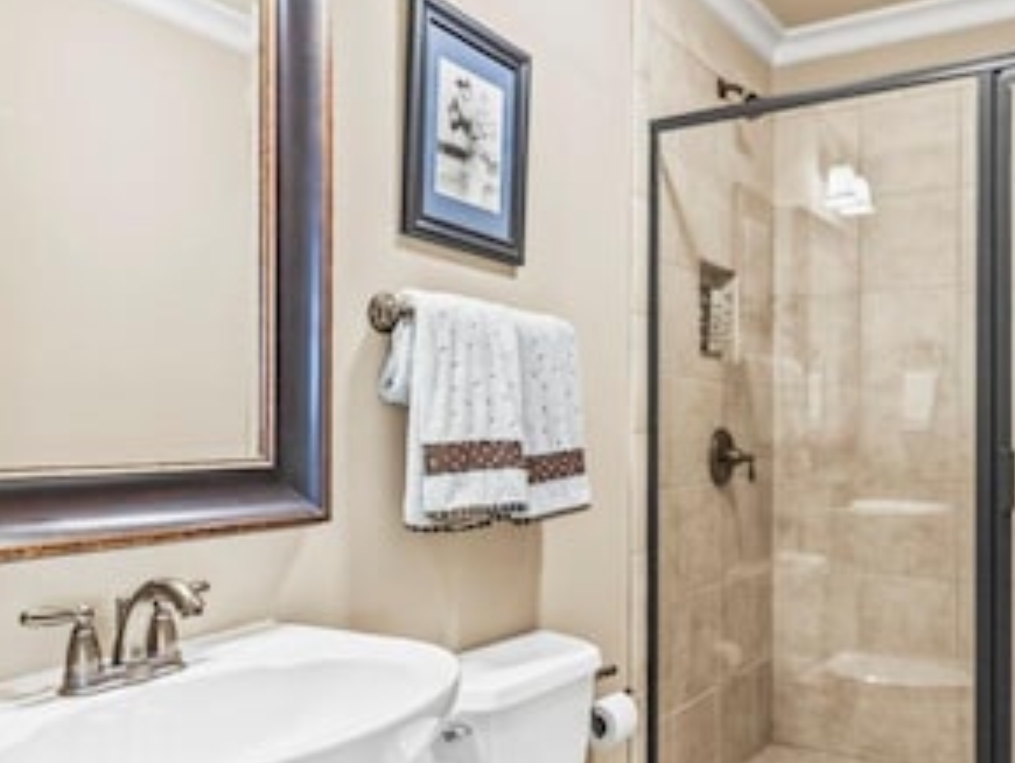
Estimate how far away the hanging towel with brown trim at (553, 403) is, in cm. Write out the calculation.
Edge pixels: (550, 315), (553, 517)
True size: about 38.3 cm
Size in the image = sqrt((553 - 550)^2 + (517 - 315)^2) = 202 px
Focal length: about 1000 px
Distance = focal length * true size / size in the image = 1000 * 38.3 / 202 = 189.6 cm
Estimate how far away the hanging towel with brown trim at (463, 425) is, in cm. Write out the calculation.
Edge pixels: (446, 293), (460, 528)
True size: about 39.1 cm
Size in the image = sqrt((460 - 446)^2 + (528 - 293)^2) = 235 px
Distance = focal length * true size / size in the image = 1000 * 39.1 / 235 = 166.4 cm
